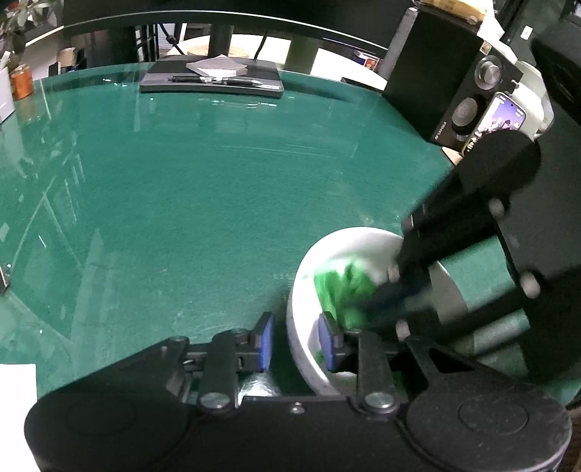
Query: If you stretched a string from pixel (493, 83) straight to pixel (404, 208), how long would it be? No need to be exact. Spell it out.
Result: thirty-four centimetres
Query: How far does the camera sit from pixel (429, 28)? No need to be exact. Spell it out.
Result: thirty-nine centimetres
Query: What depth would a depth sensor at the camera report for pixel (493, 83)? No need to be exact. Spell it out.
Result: thirty-four centimetres
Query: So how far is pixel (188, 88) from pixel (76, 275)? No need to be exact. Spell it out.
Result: thirty-two centimetres
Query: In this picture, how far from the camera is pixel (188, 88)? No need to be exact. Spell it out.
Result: thirty-five centimetres
